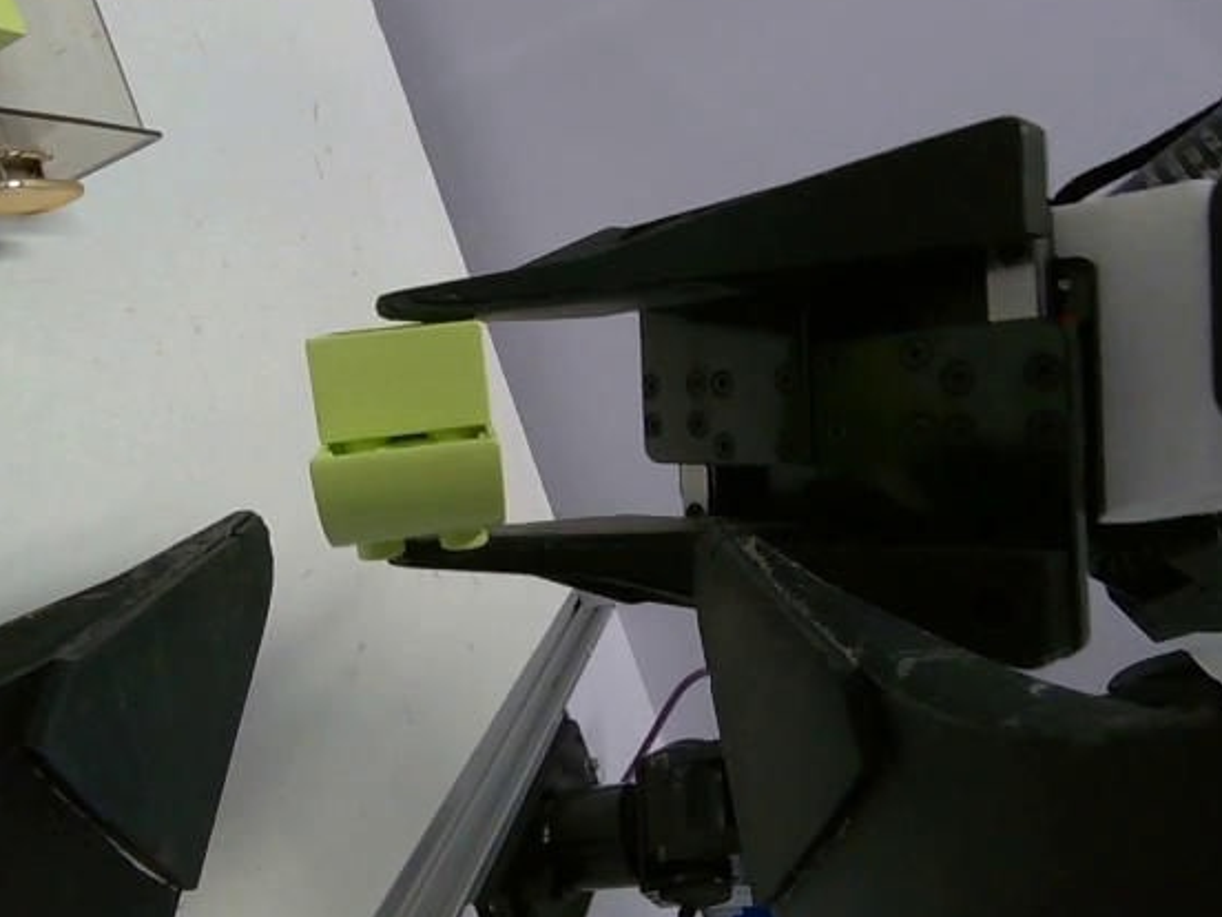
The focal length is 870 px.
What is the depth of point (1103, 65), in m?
0.621
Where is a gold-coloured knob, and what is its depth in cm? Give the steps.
Location: (18, 189)
Edge pixels: (22, 151), (22, 213)
Apparent size = 213 - 151 = 62 px
Actual size: about 2.1 cm
Depth = focal length * actual size / apparent size = 870 * 2.1 / 62 = 29.5 cm
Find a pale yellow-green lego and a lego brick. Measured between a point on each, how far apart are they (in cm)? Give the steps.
Pale yellow-green lego: pixel (406, 466), depth: about 14.8 cm
Lego brick: pixel (386, 382), depth: about 15.7 cm
Difference across the image: about 1.6 cm
Depth difference = 15.7 - 14.8 = 0.9 cm
Straight-line distance = sqrt(difference across the image^2 + depth difference^2) = sqrt(1.6^2 + 0.9^2) = 1.8 cm
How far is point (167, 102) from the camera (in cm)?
42.6
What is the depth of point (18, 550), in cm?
29.1
